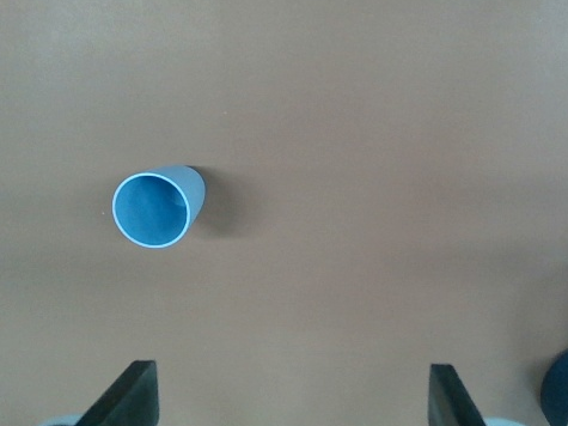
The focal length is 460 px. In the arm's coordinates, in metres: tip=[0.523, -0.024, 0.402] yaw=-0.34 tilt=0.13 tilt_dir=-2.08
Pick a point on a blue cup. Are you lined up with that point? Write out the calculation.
Blue cup: pixel (159, 201)
Going straight down, the gripper lands at: (322, 175)
Offset right in the picture ≈ -0.192 m
Offset up in the picture ≈ -0.024 m
Picture right, in the arm's axes = (cos(yaw), sin(yaw)) = (cos(-0.34), sin(-0.34)) = (0.943, -0.333)
Picture up, in the arm's axes = (-sin(yaw), cos(yaw)) = (0.333, 0.943)
Move = offset right * picture right + offset up * picture up = -0.192 * (0.943, -0.333) + (-0.024) * (0.333, 0.943) = (-0.189, 0.041) m
Goal = tip + move = (0.523, -0.024) + (-0.189, 0.041) = (0.334, 0.017) m
Distance to move = sqrt((-0.189)^2 + 0.041^2) = 0.193 m
Lined up (within 0.02 m)? 0.193 >= 0.02, so no
